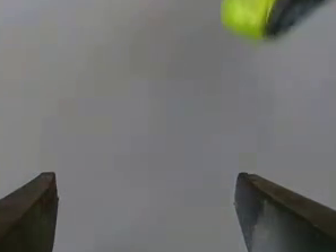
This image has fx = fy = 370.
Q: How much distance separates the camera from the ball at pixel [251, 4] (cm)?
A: 24 centimetres
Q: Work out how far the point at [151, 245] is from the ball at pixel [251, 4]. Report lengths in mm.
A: 180 millimetres
